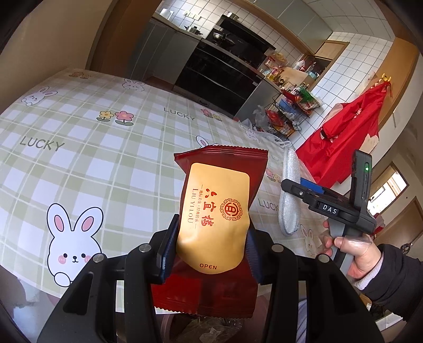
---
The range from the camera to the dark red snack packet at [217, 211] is 9.9 centimetres.
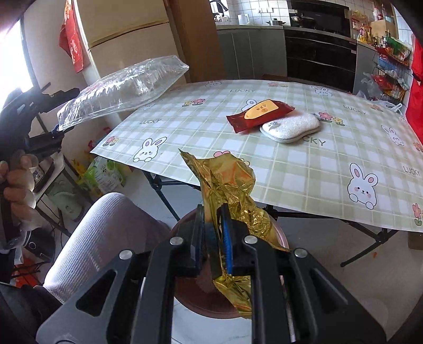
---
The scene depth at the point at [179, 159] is 33.6 centimetres.
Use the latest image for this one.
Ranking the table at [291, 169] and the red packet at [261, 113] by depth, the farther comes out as the red packet.
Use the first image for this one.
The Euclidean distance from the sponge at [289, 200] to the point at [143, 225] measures 21.1 centimetres.
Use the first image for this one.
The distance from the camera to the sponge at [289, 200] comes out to 22.9 centimetres.
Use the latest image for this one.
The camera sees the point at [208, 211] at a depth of 11.2 centimetres.
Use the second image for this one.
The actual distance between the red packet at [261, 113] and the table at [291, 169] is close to 15.8 centimetres.
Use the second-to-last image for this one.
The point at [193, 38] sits 138.0 centimetres from the camera.
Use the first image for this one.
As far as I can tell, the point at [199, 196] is 10.4 centimetres from the camera.
